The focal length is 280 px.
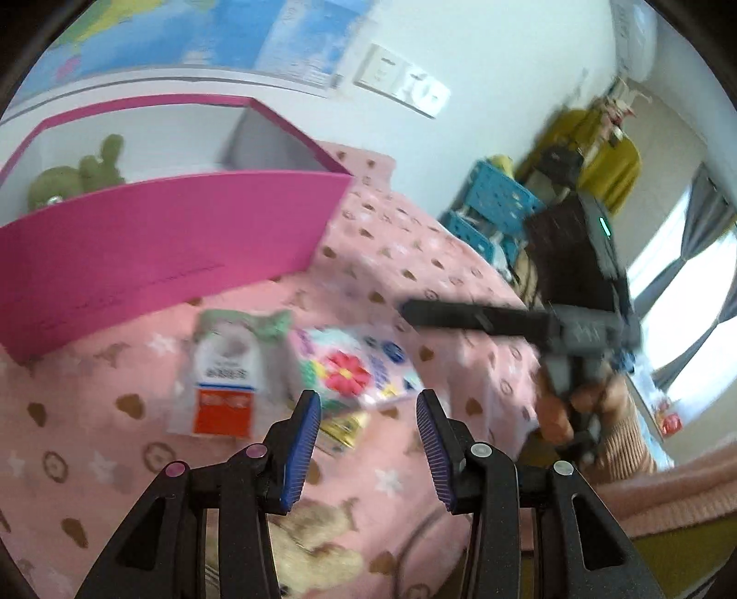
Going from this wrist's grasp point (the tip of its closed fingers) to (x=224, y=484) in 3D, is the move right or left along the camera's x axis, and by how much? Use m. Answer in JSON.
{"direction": "left", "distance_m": 0.037}

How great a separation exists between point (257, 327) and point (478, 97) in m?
0.723

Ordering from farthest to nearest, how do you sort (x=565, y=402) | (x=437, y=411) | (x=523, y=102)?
(x=523, y=102) > (x=565, y=402) > (x=437, y=411)

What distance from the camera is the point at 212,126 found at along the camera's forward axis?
0.251 metres

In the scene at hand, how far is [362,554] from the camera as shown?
123 mm

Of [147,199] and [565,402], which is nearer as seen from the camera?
[147,199]

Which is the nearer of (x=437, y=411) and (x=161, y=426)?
(x=437, y=411)

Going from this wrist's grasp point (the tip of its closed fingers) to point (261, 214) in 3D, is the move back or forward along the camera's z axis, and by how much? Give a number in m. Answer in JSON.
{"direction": "forward", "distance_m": 0.035}

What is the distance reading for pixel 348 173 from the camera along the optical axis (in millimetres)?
195

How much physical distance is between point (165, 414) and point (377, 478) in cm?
13.4

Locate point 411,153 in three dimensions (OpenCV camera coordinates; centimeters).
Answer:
(9.7, -37.9, 56.2)

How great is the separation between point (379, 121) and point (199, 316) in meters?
0.477

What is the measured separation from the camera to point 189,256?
0.149m

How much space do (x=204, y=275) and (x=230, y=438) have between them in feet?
0.357

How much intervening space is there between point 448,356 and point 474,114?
65.3 cm

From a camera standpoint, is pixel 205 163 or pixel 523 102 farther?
pixel 523 102

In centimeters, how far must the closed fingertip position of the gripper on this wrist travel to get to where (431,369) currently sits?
12.5

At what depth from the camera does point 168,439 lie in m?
0.119

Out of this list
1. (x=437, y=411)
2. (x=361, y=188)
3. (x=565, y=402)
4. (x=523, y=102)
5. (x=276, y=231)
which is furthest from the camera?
(x=523, y=102)

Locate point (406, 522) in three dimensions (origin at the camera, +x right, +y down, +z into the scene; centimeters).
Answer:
(2.3, 12.6, 14.6)

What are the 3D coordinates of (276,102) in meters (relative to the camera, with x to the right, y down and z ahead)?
(-0.133, -0.313, 0.305)

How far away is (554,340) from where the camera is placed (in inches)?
4.82

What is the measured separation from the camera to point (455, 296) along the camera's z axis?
34.1 centimetres

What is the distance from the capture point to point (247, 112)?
0.858 ft

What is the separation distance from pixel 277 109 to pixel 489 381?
1.481 ft

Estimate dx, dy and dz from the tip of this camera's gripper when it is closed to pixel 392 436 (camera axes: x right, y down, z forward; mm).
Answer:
(17, 44, 54)

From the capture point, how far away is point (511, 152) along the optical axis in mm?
797
